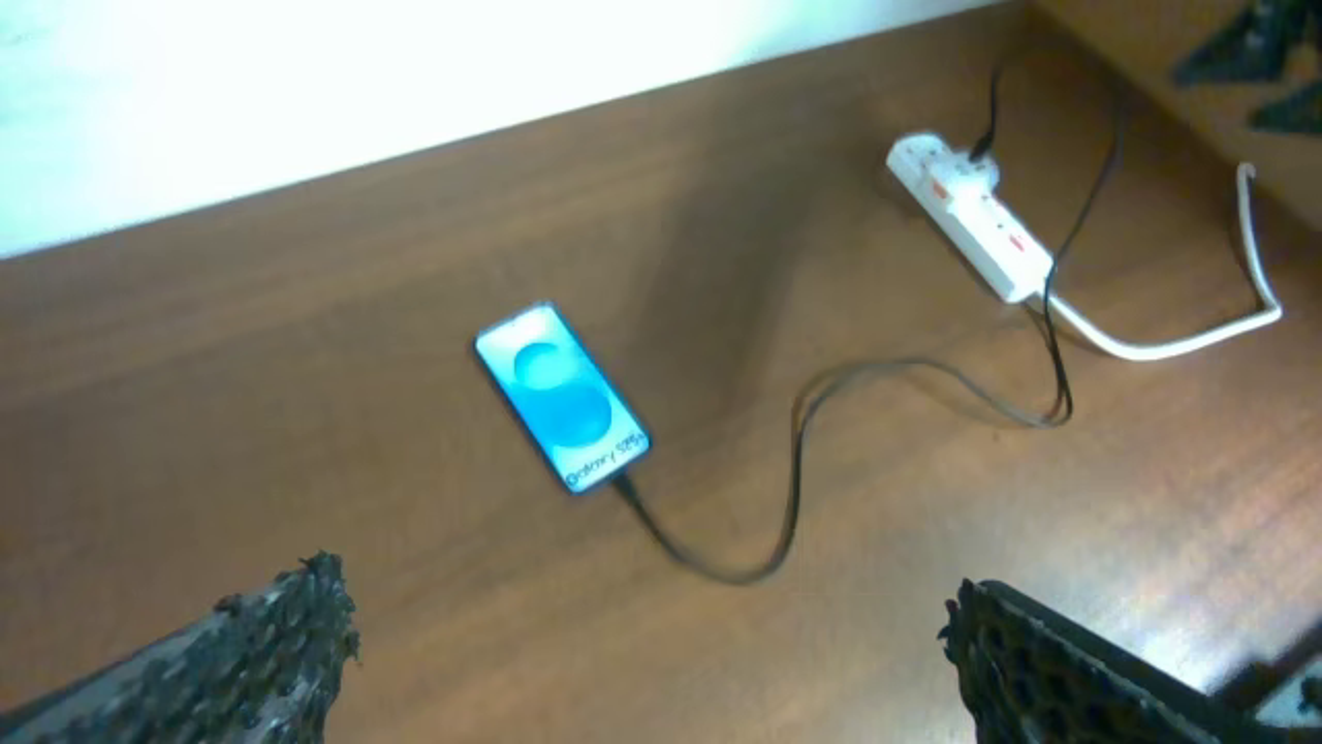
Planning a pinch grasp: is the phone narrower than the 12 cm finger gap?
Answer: yes
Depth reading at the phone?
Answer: around 53 cm
